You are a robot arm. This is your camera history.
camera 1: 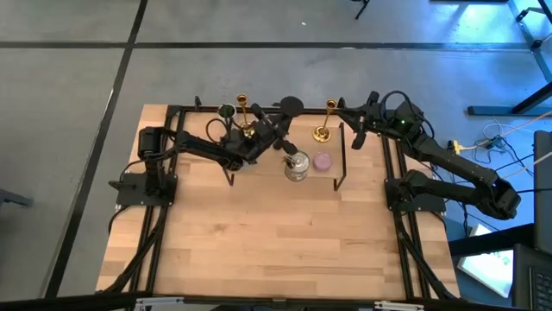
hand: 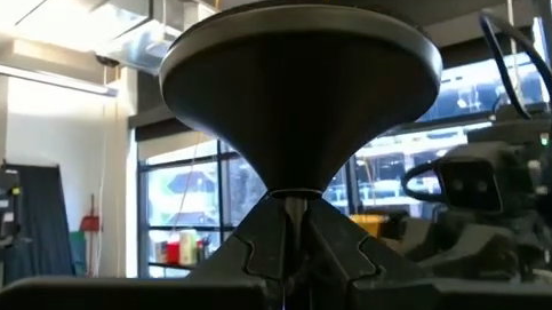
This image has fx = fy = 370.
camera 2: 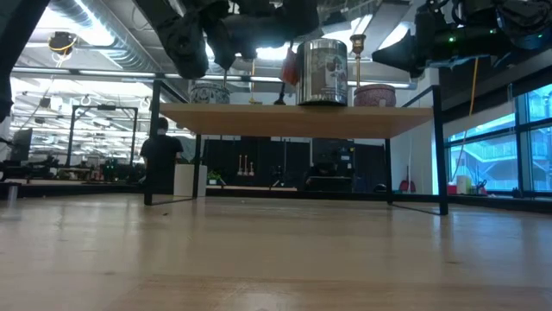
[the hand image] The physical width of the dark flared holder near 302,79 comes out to 5.2 centimeters.
